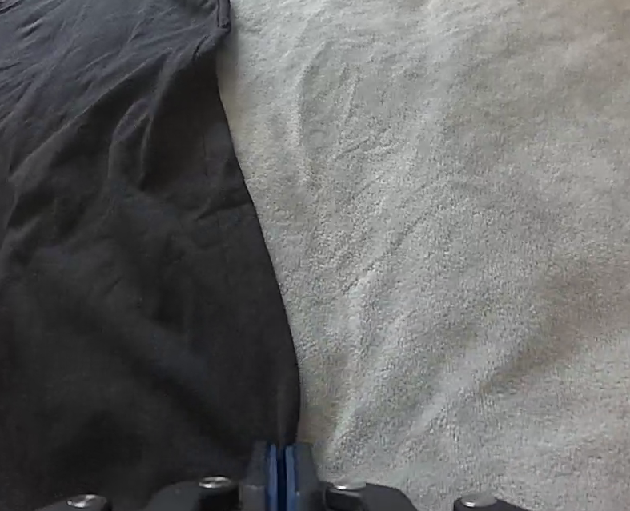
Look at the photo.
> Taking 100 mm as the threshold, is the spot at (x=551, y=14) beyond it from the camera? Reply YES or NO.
YES
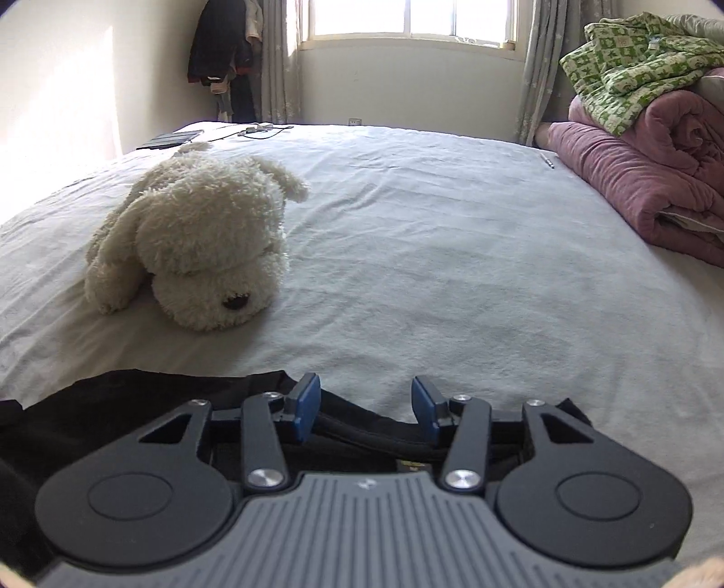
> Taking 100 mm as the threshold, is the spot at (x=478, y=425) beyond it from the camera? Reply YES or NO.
NO
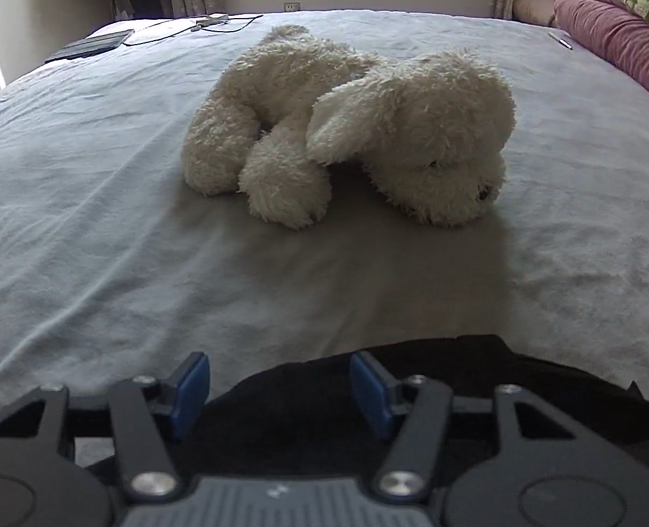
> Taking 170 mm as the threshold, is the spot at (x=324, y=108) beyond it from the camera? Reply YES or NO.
YES
